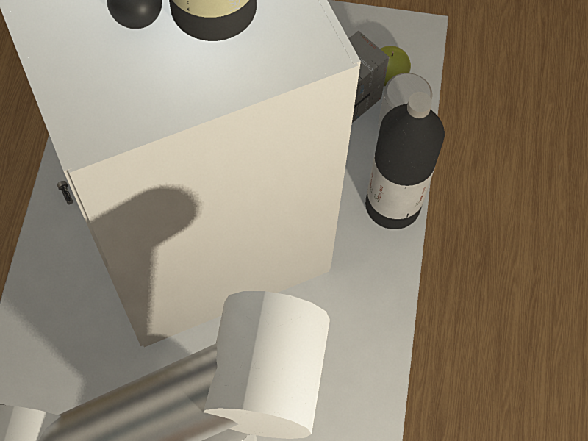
please estimate depth for the spot at pixel [502, 259]
247 cm.

Between the bolt @ [65, 191] and the bottle @ [403, 162], how far is it?
55 cm.

How far does the camera sit from the bottle @ [403, 162]?
131 cm.

Is the spot at pixel [503, 301] farther from the camera than the bolt @ [65, 191], or is it the other way around?
The spot at pixel [503, 301].

Please tell me the depth of the spot at pixel [202, 331] as seen from the camera.
144 cm.

what's the real distance the spot at pixel [503, 301] to the spot at pixel [492, 412]
28 cm.

